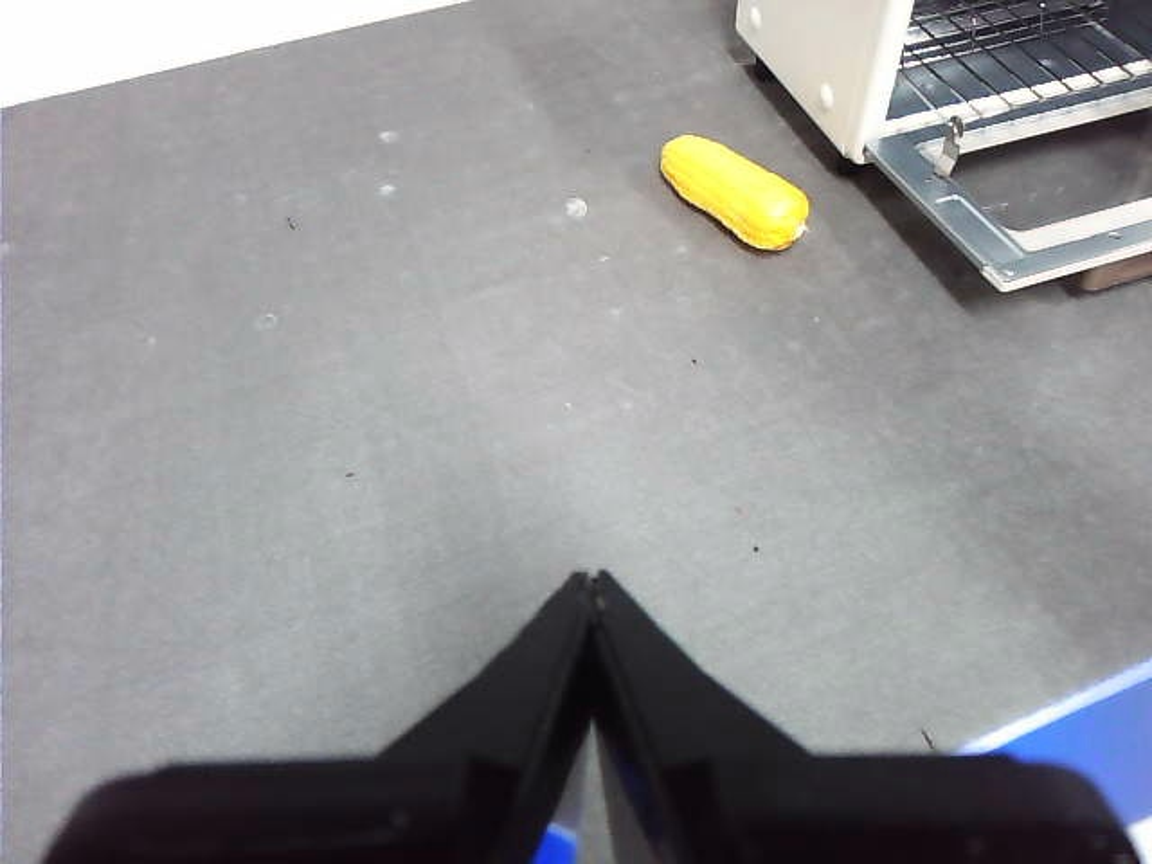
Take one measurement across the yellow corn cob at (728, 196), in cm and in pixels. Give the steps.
Physical span ≈ 4.3 cm
Opposite edges: (715, 217), (751, 162)
Span in pixels = √((751 - 715)² + (217 - 162)²) = 66 px
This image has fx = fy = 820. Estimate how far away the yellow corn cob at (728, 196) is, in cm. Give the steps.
Depth = focal length · physical span / span in pixels = 820 · 4.3 / 66 = 53.4 cm
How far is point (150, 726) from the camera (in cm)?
38.4
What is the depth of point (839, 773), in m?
0.055
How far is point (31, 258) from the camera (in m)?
0.602
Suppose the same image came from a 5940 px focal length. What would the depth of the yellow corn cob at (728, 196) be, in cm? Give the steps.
Depth = focal length · physical span / span in pixels = 5940 · 4.3 / 66 = 387.0 cm
